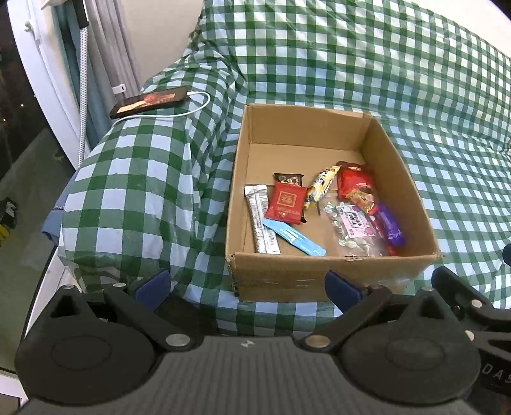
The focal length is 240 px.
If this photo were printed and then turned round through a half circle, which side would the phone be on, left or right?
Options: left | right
right
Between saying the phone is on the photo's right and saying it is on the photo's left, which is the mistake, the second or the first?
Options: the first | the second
the first
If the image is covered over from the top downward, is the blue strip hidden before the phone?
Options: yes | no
no
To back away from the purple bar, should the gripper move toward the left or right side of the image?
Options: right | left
left
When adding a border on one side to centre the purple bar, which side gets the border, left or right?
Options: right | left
right
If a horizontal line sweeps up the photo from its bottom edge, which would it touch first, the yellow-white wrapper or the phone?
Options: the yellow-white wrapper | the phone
the yellow-white wrapper
